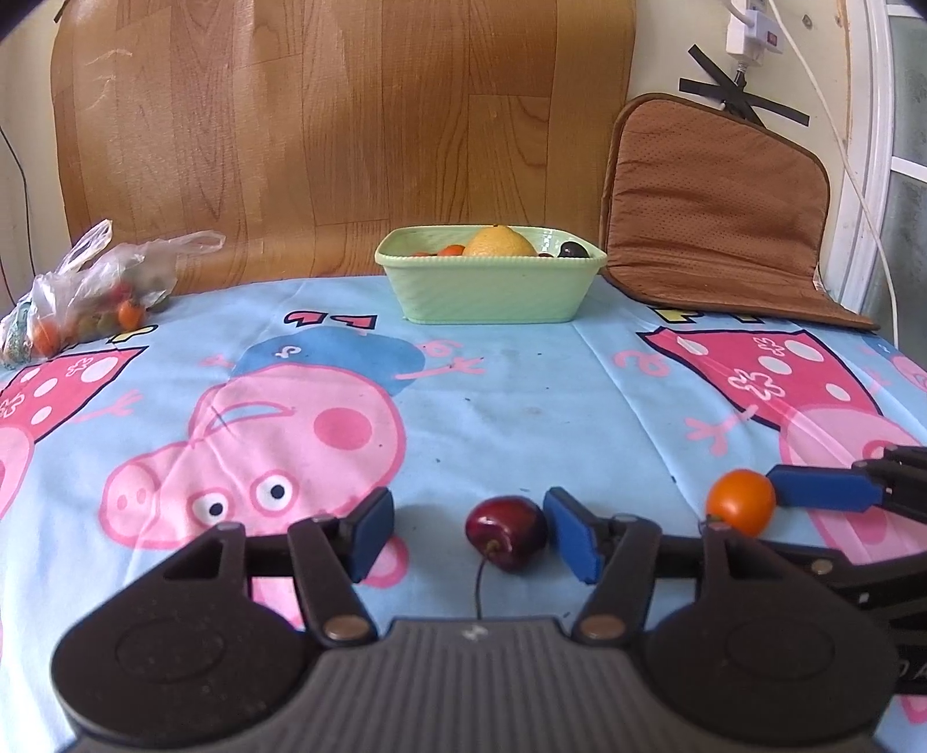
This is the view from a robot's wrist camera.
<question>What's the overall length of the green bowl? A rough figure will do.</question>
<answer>That's around 6 inches.</answer>
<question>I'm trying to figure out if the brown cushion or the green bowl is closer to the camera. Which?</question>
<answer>The green bowl is closer to the camera.</answer>
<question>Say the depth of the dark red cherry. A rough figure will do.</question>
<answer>Estimated at 5 inches.</answer>
